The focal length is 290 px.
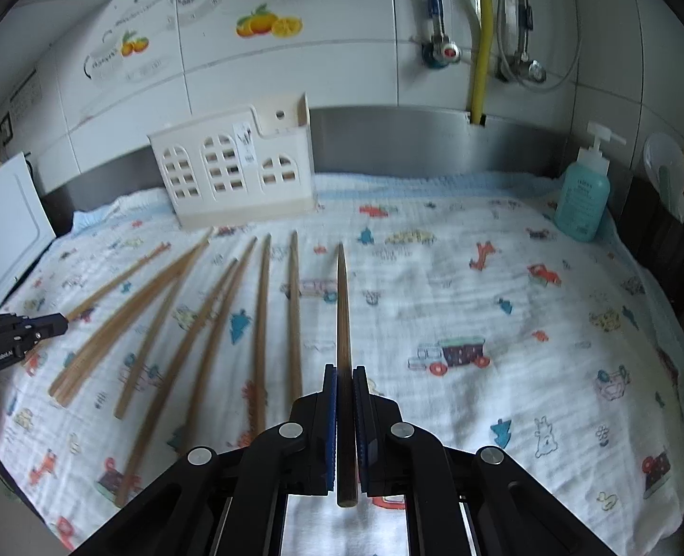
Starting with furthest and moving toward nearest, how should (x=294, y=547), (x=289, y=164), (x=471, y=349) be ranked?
(x=289, y=164), (x=471, y=349), (x=294, y=547)

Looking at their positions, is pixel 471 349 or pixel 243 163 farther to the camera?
pixel 243 163

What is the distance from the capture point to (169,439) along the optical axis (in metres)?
0.140

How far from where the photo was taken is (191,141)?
10.66 inches

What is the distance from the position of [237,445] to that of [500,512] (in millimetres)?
147

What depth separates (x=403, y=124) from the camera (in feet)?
1.252

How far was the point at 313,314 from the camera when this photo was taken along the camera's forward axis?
8.66 inches

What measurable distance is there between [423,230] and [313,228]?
120 millimetres

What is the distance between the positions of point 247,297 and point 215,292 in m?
0.034

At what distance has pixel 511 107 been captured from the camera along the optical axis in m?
0.357

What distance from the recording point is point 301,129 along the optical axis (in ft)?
0.917

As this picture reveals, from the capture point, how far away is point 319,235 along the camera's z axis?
0.306 m

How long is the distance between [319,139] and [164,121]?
0.284 meters

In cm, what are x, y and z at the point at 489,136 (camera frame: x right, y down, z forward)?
(23.0, -22.6, 37.8)

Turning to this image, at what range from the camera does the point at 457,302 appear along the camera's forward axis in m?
0.219

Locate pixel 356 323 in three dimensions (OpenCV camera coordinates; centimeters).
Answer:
(1.0, 3.3, 21.1)

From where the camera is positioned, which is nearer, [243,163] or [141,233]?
[243,163]

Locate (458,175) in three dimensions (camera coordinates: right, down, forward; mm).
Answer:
(185, -166, 421)

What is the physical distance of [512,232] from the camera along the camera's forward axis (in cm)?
29.6

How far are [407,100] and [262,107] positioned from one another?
0.216 metres

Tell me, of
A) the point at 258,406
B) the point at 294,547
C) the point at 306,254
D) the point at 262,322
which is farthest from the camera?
the point at 306,254

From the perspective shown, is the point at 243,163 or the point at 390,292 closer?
the point at 390,292

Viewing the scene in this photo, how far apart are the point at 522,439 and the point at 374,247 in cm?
21.0
